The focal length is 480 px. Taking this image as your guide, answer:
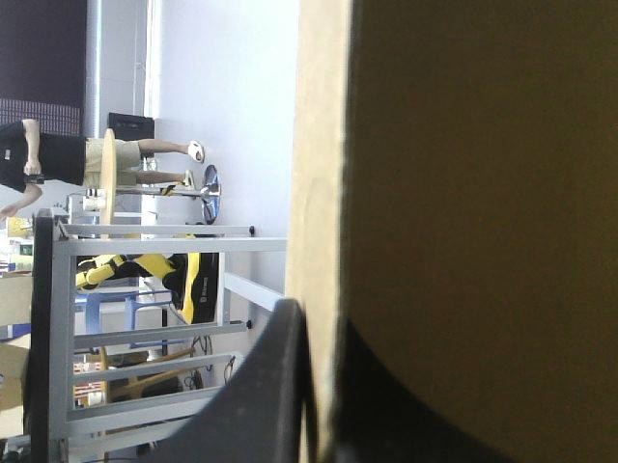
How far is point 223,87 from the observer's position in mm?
3414

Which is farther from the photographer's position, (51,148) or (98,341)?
(51,148)

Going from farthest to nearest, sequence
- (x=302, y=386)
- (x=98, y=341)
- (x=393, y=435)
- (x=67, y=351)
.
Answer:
(x=98, y=341), (x=67, y=351), (x=302, y=386), (x=393, y=435)

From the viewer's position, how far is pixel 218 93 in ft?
11.522

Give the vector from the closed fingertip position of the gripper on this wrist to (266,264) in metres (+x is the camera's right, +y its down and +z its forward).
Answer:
(-0.236, 0.312, 2.740)

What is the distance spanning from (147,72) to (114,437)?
403.2 centimetres

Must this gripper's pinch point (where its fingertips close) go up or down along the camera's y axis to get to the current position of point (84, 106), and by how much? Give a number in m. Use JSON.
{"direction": "up", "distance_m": 0.994}

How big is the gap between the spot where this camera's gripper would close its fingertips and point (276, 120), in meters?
2.599

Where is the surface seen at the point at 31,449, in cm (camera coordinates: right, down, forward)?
(-69.9, 62.1, 123.0)

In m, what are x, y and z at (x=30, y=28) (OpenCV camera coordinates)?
(-2.435, -1.595, 4.278)

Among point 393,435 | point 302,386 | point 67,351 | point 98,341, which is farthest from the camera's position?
point 98,341

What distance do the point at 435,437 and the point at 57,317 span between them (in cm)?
140.4

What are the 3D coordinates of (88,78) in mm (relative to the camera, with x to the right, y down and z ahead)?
(-2053, -1228, 4566)

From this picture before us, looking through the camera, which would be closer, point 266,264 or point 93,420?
point 93,420

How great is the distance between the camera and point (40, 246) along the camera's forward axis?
48.10 inches

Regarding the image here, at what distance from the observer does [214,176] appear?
11.698 feet

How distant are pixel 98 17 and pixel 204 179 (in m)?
2.114

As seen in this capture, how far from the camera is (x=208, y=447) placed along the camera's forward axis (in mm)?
62

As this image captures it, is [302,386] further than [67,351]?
No

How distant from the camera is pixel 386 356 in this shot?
0.364 feet

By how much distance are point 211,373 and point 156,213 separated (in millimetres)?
1883

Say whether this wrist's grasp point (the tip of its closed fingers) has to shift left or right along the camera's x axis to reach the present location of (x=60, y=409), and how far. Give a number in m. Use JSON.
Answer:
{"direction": "left", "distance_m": 0.661}

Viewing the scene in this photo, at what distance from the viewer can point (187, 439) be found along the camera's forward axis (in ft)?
0.211

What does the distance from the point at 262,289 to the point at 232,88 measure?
1404mm

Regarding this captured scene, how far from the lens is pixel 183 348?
369.9 cm

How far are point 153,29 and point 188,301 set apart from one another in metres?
2.904

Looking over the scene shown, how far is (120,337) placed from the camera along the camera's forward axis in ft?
8.410
